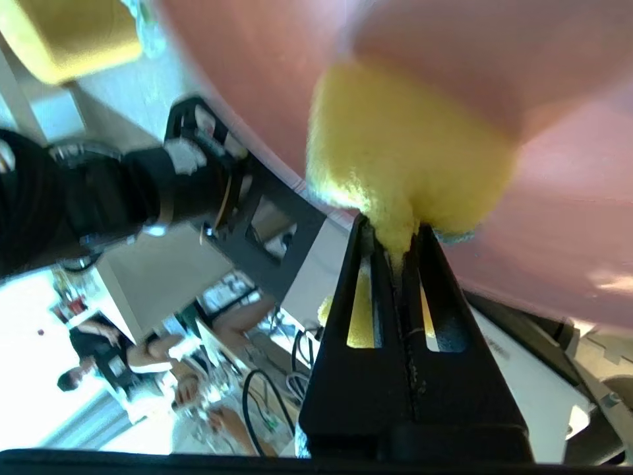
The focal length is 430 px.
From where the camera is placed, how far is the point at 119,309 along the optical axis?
142.0cm

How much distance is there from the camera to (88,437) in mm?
3535

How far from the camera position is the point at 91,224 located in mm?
349

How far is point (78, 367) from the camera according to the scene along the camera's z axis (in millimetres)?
3159

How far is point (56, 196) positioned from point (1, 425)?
378.5cm

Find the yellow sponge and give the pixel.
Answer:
(407,145)

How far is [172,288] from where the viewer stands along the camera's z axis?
5.446 ft

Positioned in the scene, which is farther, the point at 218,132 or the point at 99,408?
the point at 99,408

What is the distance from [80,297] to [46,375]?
89.58 inches

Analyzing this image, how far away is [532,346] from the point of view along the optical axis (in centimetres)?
35.6

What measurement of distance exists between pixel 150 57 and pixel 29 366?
2.517 meters

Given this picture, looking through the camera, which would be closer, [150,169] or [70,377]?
[150,169]

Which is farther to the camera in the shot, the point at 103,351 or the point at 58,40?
the point at 103,351

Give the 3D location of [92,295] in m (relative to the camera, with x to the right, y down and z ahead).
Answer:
(-0.744, 0.195, 1.476)

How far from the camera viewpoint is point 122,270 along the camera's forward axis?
1.609 m

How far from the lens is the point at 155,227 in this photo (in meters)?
0.412

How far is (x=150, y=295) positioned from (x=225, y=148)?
1.294 m

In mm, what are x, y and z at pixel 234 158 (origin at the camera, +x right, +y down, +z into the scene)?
(-84, -82, 446)
